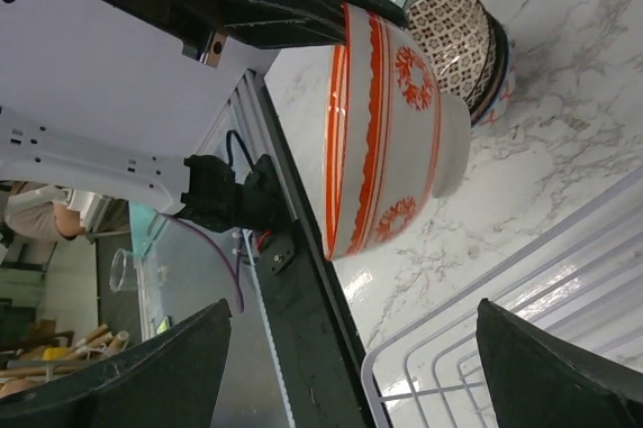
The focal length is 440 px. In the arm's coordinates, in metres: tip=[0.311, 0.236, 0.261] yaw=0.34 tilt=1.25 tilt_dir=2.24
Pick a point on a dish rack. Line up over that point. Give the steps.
Dish rack: pixel (621, 281)
Going straight down, the gripper lands at: (589, 341)
Error right in the picture ≈ 0.027 m
Error up in the picture ≈ 0.040 m
Picture right, in the arm's axes = (cos(yaw), sin(yaw)) = (cos(0.34), sin(0.34)) = (0.943, 0.333)
Picture up, in the arm's axes = (-sin(yaw), cos(yaw)) = (-0.333, 0.943)
Move = error right × picture right + error up × picture up = 0.027 × (0.943, 0.333) + 0.040 × (-0.333, 0.943) = (0.012, 0.047) m
Goal = tip + move = (0.311, 0.236) + (0.012, 0.047) = (0.323, 0.283) m
Distance to move = √(0.012² + 0.047²) = 0.049 m
Already lined up (within 0.02 m)? 0.049 ≥ 0.02, so no
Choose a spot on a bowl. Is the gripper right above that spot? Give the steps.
Bowl: pixel (396, 131)
Going straight down, the gripper lands at: (589, 341)
Error right in the picture ≈ 0.015 m (as if seen from straight overhead; perspective puts the point's pixel left of the landing spot)
Error up in the picture ≈ 0.066 m
Picture right, in the arm's axes = (cos(yaw), sin(yaw)) = (cos(0.34), sin(0.34)) = (0.943, 0.333)
Picture up, in the arm's axes = (-sin(yaw), cos(yaw)) = (-0.333, 0.943)
Move = error right × picture right + error up × picture up = 0.015 × (0.943, 0.333) + 0.066 × (-0.333, 0.943) = (-0.008, 0.067) m
Goal = tip + move = (0.311, 0.236) + (-0.008, 0.067) = (0.303, 0.303) m
Distance to move = √((-0.008)² + 0.067²) = 0.067 m
Lined up (within 0.02 m)? 0.067 ≥ 0.02, so no
